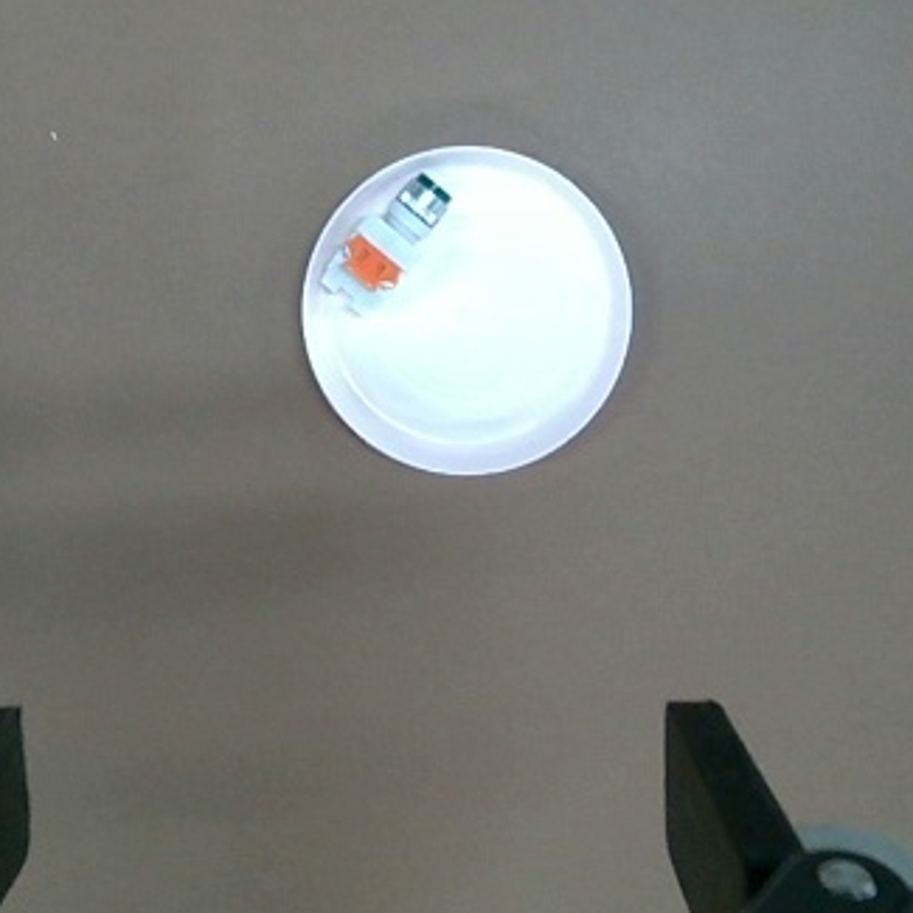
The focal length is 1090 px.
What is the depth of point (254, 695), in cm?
64.6
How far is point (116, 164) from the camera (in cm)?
62.6
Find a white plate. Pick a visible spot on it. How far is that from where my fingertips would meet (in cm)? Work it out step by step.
Where the fingertips would meet: pixel (345, 726), depth: about 16.4 cm
White plate: pixel (493, 366), depth: about 62.6 cm
Forward = object depth - fingertip depth = 62.6 - 16.4 = 46.2 cm
Right of the fingertips: about 5.5 cm
Down from the fingertips: about -3.9 cm
Distance = sqrt(forward^2 + right^2 + down^2) = sqrt(46.2^2 + 5.5^2 + (-3.9)^2) = 46.7 cm
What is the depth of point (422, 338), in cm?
62.6
